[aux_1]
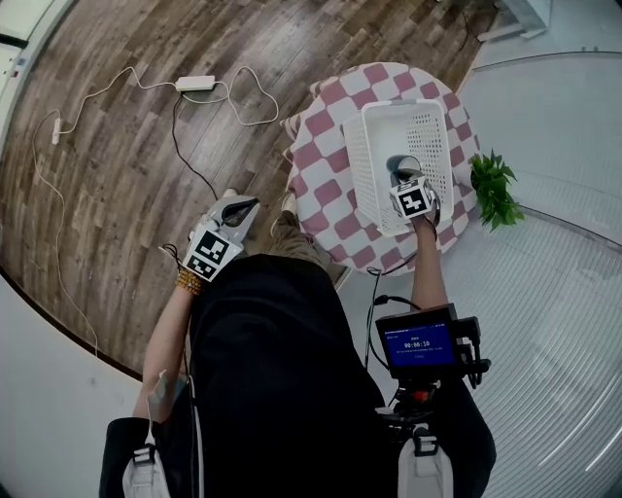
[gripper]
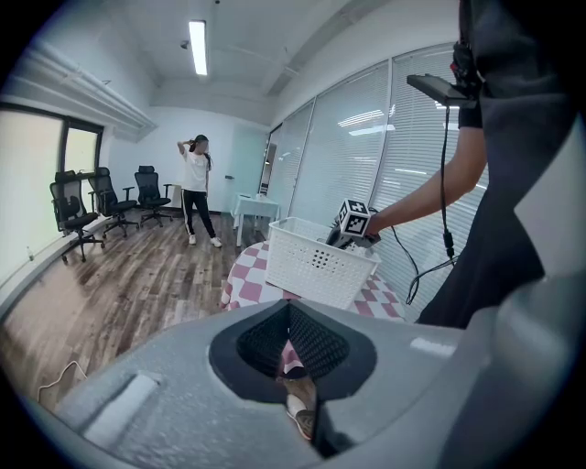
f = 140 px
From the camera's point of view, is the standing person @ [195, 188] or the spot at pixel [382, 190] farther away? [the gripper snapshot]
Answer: The standing person @ [195, 188]
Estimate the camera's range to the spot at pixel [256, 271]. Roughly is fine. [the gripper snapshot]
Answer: 531 mm
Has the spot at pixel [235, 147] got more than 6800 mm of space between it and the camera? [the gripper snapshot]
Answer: No
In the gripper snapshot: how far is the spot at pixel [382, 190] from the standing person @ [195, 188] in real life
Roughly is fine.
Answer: 2055 mm
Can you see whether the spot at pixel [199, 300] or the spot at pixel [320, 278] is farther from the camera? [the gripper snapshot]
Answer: The spot at pixel [199, 300]
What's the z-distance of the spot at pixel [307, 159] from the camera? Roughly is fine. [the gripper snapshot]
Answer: 1558 mm
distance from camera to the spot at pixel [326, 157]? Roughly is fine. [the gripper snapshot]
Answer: 1251 mm
